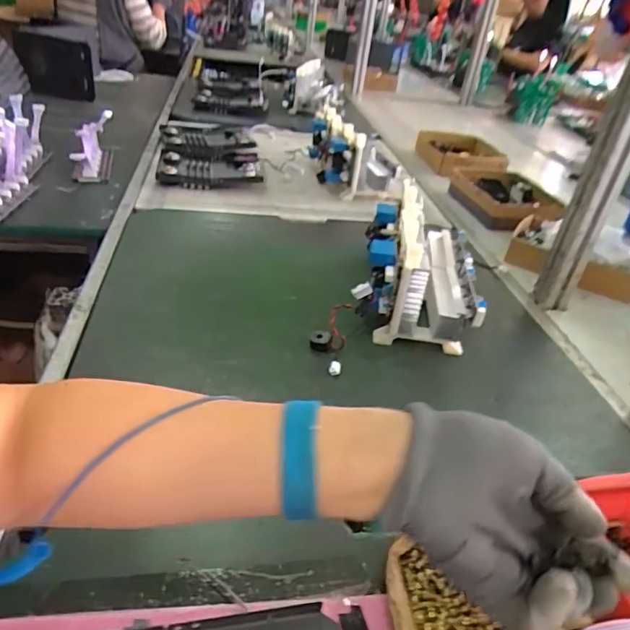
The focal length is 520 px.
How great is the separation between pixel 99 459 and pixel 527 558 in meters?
0.230

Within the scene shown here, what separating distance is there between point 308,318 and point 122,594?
393 millimetres

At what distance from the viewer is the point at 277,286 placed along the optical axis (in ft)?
2.481

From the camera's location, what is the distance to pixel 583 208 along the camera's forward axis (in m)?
0.675

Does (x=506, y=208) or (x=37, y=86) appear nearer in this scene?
(x=506, y=208)

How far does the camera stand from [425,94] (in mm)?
2041

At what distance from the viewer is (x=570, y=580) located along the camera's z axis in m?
0.245

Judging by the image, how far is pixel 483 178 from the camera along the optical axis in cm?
106.0

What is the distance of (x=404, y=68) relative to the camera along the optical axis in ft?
8.076

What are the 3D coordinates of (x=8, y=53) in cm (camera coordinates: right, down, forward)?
(-80.2, -68.5, 135.7)

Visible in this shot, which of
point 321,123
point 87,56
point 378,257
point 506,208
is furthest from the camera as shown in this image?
point 87,56

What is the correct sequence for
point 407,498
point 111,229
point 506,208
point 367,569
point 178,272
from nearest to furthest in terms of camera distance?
1. point 407,498
2. point 367,569
3. point 178,272
4. point 111,229
5. point 506,208

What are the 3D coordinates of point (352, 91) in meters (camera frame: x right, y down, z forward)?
(0.125, -0.750, 1.741)

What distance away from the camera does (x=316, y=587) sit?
381 mm

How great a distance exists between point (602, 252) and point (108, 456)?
31.12 inches

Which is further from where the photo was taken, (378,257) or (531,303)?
(531,303)

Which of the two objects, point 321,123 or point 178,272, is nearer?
point 178,272

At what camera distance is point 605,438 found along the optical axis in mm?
554

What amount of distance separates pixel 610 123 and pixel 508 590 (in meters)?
0.574

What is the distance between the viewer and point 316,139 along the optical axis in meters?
1.135

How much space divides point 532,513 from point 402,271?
337 mm

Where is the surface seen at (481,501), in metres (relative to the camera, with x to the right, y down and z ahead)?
(0.082, 0.092, 0.254)

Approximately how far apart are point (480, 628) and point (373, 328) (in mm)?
360
